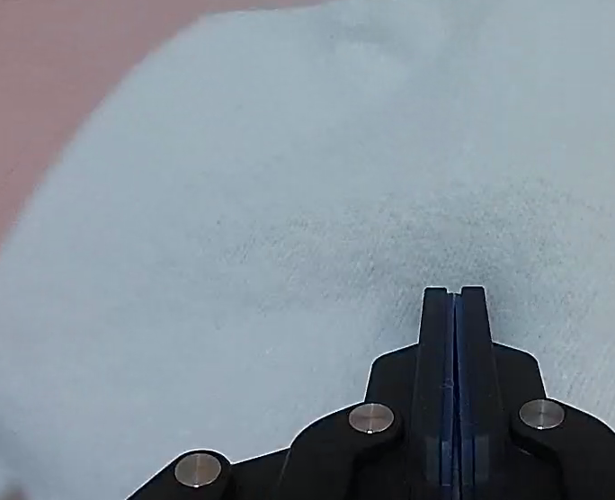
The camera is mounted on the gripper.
The Euclidean distance from the white garment seen at [414, 151] to the surface at [218, 211] measures 6 cm.
The white garment seen at [414, 151] appears at a camera distance of 15 cm.
In camera coordinates, the surface at [218, 211] has a depth of 16 cm.
The surface at [494, 425] sits 8 cm from the camera.
Seen from the camera, the surface at [93, 91] lies at a depth of 32 cm.
Depth comparison of the surface at [406, 301] and the surface at [517, 78]: the farther is the surface at [517, 78].
